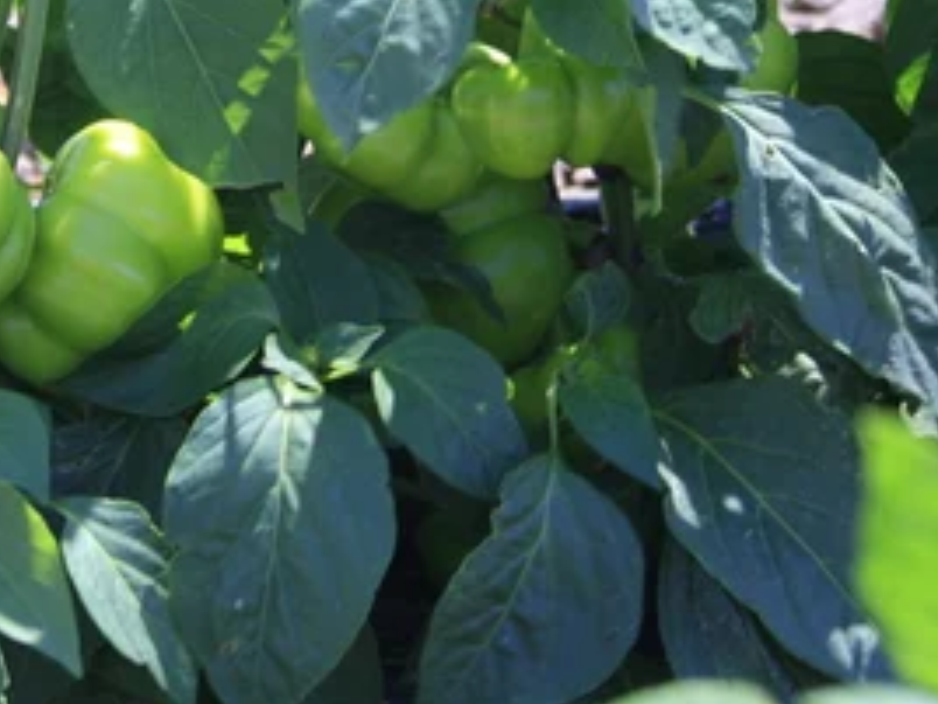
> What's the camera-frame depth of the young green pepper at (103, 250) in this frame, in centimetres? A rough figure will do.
115
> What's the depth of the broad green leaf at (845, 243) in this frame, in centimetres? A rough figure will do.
114
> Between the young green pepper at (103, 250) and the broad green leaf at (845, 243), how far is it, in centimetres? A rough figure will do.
21
